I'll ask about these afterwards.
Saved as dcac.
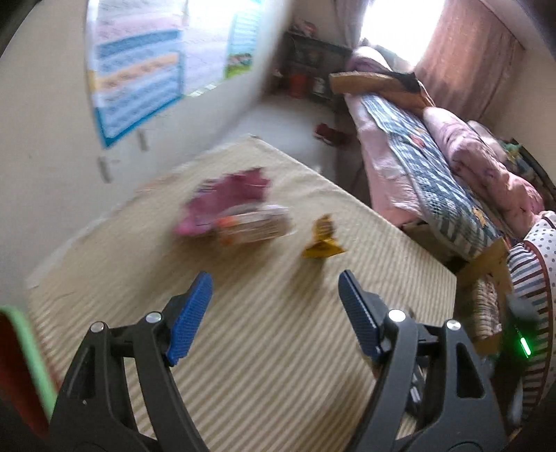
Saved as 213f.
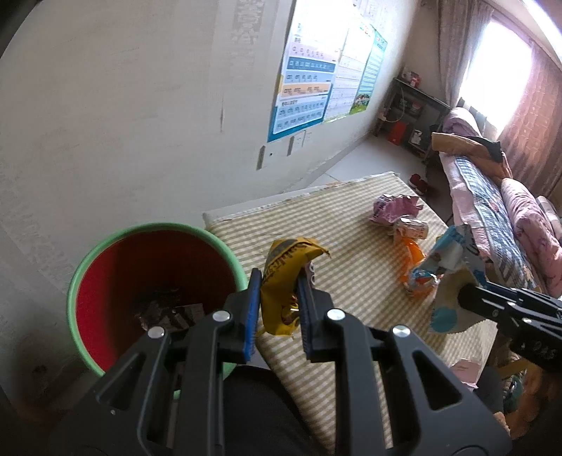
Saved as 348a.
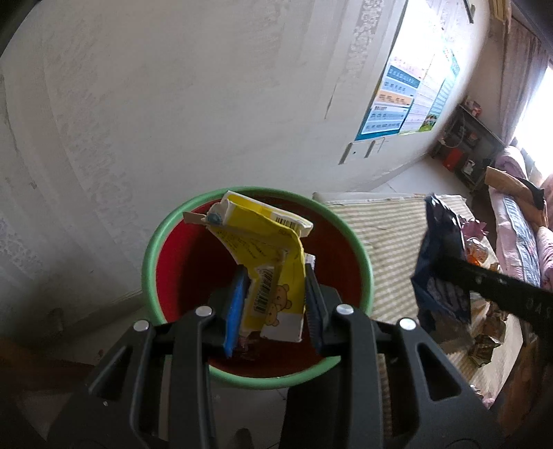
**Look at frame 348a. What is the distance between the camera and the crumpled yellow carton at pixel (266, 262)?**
Around 12.9 centimeters

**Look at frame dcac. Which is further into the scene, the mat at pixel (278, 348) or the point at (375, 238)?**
The point at (375, 238)

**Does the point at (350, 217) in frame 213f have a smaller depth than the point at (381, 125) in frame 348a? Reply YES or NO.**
YES

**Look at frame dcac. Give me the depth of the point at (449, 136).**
Around 62.4 centimeters

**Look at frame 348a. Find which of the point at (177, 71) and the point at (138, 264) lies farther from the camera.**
The point at (138, 264)

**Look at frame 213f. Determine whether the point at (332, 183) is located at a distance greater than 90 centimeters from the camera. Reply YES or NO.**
NO

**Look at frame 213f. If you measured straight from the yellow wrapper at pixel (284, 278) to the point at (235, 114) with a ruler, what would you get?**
Around 47.2 centimeters

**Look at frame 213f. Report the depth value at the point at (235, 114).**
Around 46.9 centimeters

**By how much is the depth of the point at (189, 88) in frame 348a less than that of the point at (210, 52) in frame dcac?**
43.4 centimeters

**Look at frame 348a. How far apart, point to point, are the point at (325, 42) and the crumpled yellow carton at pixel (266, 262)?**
Around 39.6 centimeters

